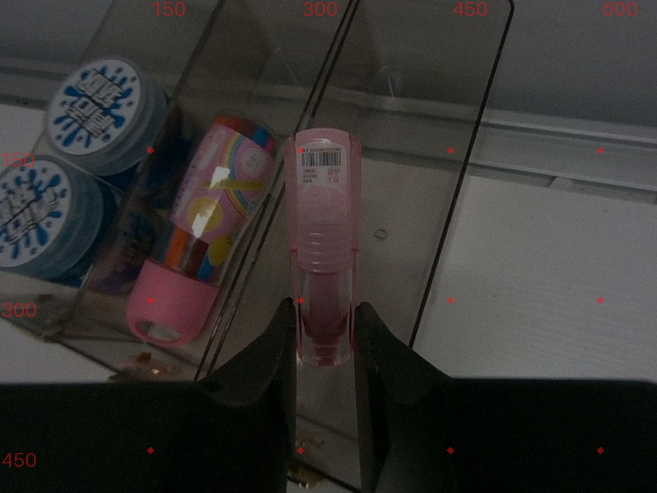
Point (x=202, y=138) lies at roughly 22.3cm from the camera.
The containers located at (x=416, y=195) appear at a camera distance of 23.5cm.
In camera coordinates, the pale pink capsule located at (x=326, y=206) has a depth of 13.8cm.
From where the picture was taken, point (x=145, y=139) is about 21.2cm away.
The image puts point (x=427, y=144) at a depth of 25.2cm.
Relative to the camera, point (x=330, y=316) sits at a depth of 14.5cm.
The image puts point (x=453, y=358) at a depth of 20.5cm.
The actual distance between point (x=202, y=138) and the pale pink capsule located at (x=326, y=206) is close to 11.9cm.
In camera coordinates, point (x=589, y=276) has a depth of 20.1cm.
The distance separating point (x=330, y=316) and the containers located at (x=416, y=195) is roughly 11.7cm.
